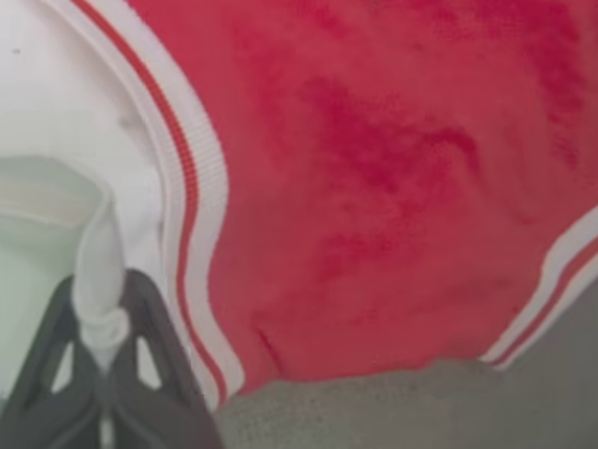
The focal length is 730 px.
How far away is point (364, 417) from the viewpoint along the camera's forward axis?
0.177 meters

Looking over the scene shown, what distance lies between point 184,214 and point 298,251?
0.106 ft

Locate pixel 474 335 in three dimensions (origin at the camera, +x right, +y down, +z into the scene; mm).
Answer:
(41, 26, 184)

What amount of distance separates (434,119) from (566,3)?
0.177 ft

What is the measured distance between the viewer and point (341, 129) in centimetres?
16.4

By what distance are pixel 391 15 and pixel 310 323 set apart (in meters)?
0.074

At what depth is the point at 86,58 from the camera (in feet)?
0.455

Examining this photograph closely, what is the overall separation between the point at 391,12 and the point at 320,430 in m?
0.098

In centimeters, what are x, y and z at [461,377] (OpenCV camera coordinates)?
(3.9, 3.8, 19.1)

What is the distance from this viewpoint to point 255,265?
0.155 m

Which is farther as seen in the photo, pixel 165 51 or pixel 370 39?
pixel 370 39

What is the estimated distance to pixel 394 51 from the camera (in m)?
0.175

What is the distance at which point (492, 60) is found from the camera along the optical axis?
19.1 cm

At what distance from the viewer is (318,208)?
162 mm

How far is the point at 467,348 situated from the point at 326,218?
0.050 metres

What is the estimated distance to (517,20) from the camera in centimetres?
19.5

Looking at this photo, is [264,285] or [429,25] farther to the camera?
[429,25]

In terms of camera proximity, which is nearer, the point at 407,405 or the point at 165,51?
the point at 165,51

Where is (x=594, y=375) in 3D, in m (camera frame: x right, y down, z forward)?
(0.078, 0.041, 0.213)

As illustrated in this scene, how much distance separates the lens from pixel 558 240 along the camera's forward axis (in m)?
0.198
